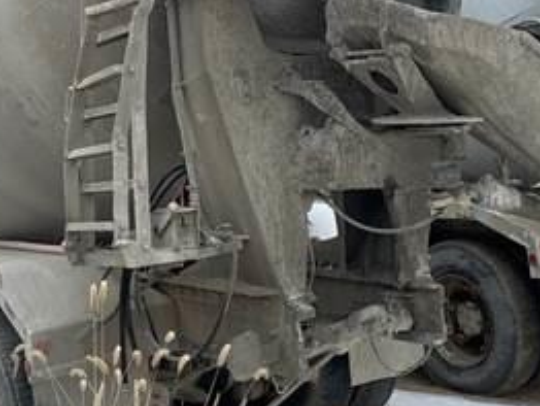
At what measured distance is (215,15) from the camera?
4.28 metres

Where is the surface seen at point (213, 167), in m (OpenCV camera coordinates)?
(-0.22, -0.14, 4.35)

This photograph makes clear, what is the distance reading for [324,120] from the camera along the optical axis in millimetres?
4531

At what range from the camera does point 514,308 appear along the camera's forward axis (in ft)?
23.1

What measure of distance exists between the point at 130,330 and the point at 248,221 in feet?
2.60

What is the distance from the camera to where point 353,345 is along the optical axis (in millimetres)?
4799

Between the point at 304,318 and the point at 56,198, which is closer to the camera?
the point at 304,318

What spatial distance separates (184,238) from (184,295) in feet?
2.22

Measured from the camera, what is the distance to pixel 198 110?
170 inches

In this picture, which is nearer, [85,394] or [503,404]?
[85,394]

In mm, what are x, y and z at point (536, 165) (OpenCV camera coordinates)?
(973, -140, 4188)

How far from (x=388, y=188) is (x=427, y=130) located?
0.97ft

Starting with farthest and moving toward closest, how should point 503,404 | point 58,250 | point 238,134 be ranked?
1. point 503,404
2. point 58,250
3. point 238,134

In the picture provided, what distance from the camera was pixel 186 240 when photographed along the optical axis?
4204mm

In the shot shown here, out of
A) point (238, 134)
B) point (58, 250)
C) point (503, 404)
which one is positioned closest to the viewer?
point (238, 134)

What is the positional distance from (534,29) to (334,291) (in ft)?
5.52

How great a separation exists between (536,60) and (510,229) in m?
2.96

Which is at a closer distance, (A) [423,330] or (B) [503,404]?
(A) [423,330]

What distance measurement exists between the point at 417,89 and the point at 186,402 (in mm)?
2159

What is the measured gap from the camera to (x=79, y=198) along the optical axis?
4484 millimetres

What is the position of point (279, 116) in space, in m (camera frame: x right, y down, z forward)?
(0.04, -0.34, 4.44)

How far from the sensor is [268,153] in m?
4.39

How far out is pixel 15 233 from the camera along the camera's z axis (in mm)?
5767
